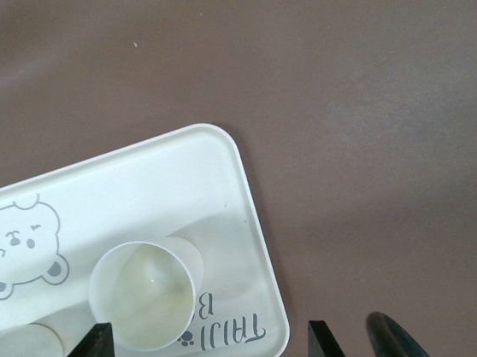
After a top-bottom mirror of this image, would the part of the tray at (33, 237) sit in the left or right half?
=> left
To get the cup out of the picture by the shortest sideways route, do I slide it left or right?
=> left
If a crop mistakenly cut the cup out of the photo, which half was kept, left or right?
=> right
